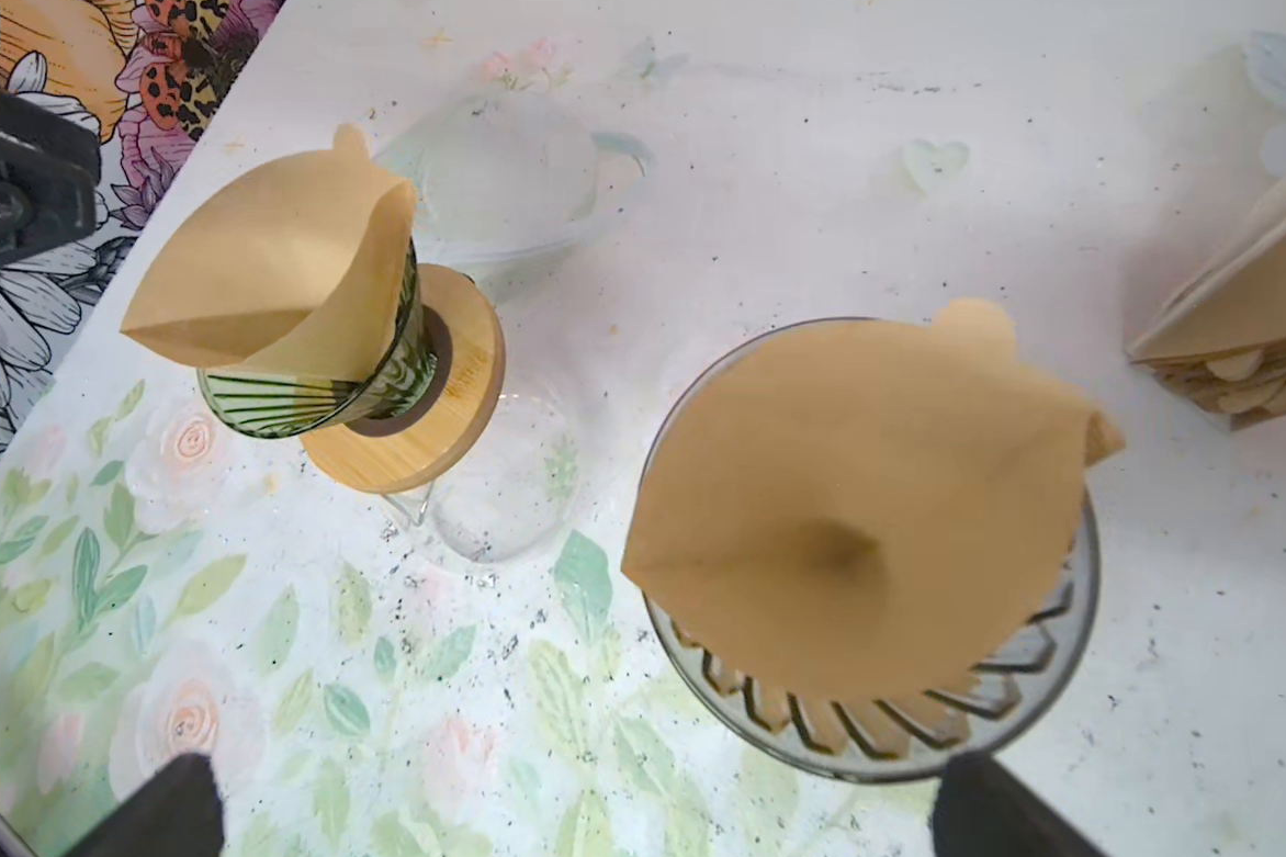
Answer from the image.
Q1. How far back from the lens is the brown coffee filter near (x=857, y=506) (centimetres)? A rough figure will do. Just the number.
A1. 23

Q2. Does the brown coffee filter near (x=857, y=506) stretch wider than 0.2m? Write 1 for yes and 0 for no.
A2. 0

